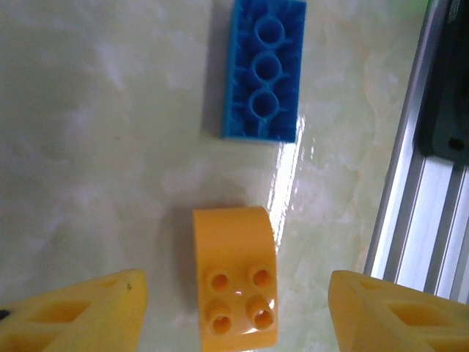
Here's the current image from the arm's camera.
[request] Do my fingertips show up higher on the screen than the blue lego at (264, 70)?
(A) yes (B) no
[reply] (B) no
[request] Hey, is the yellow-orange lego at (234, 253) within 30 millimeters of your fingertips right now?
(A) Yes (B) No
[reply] (A) Yes
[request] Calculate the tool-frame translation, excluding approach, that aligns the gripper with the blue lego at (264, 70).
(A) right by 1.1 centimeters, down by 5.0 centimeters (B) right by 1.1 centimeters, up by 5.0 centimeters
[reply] (B) right by 1.1 centimeters, up by 5.0 centimeters
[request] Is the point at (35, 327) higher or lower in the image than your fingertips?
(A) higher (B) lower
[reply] (B) lower
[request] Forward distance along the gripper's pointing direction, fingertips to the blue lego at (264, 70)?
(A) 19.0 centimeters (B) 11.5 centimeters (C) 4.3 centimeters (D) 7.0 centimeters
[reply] (D) 7.0 centimeters
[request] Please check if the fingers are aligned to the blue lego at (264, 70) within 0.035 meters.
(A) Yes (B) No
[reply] (B) No
